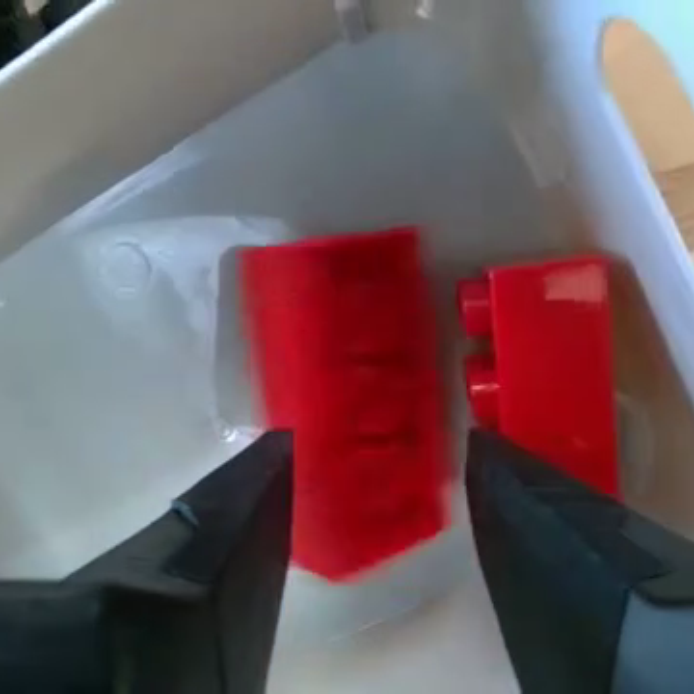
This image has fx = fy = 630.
[request] Looking at a transparency of this image from its reverse side, is the red block at (534, 307) to the right or left?
[reply] Left
[request] Suppose you stand behind the camera facing the same way. Which shoulder, right or left, is the red block at (534, 307) farther from?
[reply] Left
